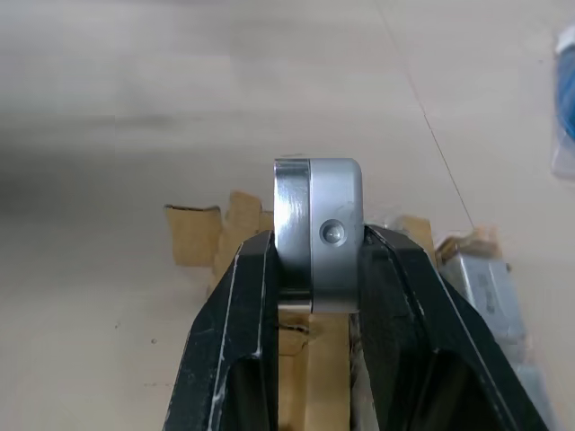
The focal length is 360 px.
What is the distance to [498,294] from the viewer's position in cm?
15.9

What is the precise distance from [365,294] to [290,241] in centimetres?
2.1

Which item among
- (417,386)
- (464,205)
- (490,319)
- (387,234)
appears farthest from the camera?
(464,205)

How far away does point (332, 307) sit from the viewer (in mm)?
88

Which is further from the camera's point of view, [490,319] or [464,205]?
[464,205]

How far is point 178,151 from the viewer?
230mm

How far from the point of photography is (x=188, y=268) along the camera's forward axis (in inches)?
7.38

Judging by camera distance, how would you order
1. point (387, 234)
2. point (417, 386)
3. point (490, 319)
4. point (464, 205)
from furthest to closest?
point (464, 205) → point (490, 319) → point (387, 234) → point (417, 386)

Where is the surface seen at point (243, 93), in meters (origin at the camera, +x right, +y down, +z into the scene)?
(-0.030, -0.091, 0.265)

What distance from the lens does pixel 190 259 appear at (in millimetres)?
179

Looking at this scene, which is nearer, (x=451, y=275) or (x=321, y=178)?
(x=321, y=178)

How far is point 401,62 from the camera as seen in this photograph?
1.040 feet

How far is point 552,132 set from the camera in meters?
0.288

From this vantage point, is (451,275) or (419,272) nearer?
(419,272)

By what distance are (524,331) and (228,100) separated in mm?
224

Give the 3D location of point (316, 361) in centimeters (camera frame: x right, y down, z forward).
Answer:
(1.3, 5.8, 13.9)

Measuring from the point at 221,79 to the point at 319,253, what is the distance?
22.4 centimetres

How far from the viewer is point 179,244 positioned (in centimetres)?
17.2

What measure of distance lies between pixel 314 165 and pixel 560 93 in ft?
1.083

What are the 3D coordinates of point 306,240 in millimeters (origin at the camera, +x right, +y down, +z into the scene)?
(6, 6, 87)

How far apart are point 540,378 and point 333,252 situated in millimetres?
117

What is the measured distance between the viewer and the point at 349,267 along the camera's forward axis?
0.279 ft

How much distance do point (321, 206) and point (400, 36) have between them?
1.049 feet
